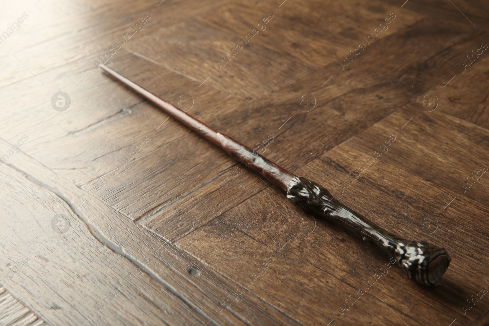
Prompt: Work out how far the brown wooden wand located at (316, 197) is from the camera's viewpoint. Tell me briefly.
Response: Close to 18.7 in.

